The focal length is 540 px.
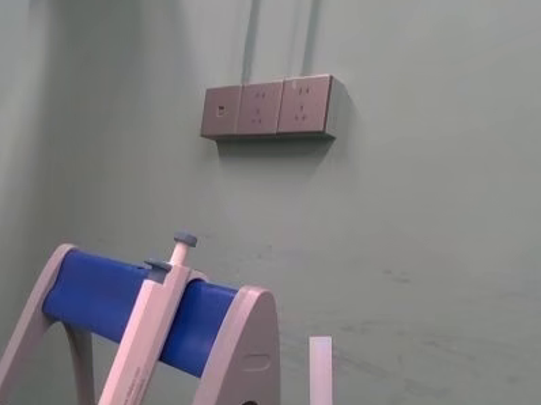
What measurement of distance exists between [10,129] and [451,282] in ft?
4.309

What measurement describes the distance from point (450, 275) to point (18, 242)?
115.1cm

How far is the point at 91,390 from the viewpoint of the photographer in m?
0.593

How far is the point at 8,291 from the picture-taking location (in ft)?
4.612

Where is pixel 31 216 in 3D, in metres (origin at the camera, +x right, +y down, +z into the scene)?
(-0.607, 0.038, 1.383)

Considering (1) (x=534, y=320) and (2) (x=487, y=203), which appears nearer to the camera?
(1) (x=534, y=320)

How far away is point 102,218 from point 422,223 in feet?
2.423

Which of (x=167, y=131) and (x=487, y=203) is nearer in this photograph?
(x=487, y=203)

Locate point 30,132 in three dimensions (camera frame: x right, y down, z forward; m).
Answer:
(-0.632, -0.182, 1.452)

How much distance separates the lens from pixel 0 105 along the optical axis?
1586 millimetres

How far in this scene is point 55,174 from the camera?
1.340 m

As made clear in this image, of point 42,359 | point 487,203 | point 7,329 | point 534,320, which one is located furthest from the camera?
point 7,329

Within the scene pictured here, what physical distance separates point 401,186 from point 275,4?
422 millimetres

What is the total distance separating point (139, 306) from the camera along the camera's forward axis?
0.394 m

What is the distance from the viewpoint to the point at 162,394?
0.971 m

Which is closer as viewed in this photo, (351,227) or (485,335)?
(485,335)

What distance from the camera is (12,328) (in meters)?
1.364

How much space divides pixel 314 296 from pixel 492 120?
0.352 metres

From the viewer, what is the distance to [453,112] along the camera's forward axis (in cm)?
72.3

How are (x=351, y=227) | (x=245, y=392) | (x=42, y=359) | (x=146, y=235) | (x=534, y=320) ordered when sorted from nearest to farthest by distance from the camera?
(x=245, y=392) < (x=534, y=320) < (x=351, y=227) < (x=146, y=235) < (x=42, y=359)

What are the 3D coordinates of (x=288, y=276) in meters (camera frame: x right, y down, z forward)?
(0.029, 0.118, 0.844)

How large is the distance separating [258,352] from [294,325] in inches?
18.19

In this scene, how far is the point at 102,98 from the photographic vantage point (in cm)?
125.8
